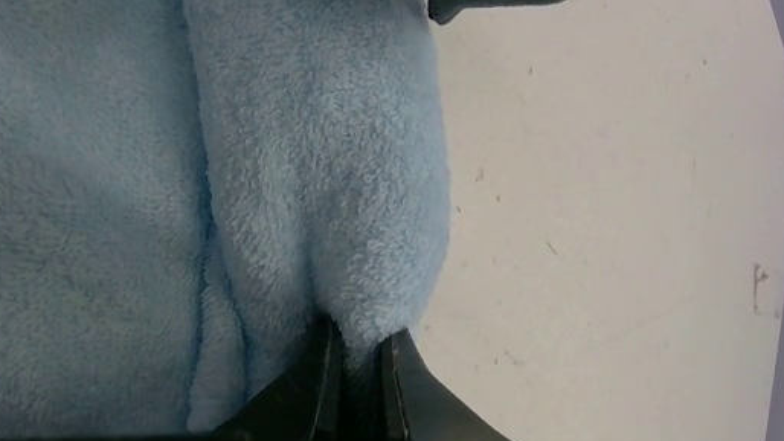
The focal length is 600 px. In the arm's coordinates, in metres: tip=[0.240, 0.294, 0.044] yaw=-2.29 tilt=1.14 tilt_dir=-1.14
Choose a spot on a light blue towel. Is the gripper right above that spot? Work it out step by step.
Light blue towel: pixel (157, 136)
Where the gripper would land: (279, 334)
Offset right in the picture: about -0.041 m
Offset up in the picture: about 0.049 m
Picture right, in the arm's axes = (cos(yaw), sin(yaw)) = (cos(-2.29), sin(-2.29)) = (-0.659, -0.752)
Picture up, in the arm's axes = (-sin(yaw), cos(yaw)) = (0.752, -0.659)
Move = offset right * picture right + offset up * picture up = -0.041 * (-0.659, -0.752) + 0.049 * (0.752, -0.659) = (0.064, -0.001) m
Goal = tip + move = (0.240, 0.294) + (0.064, -0.001) = (0.304, 0.293) m
Length of the move = sqrt(0.064^2 + (-0.001)^2) = 0.064 m
Lined up (within 0.02 m)? 0.064 >= 0.02, so no
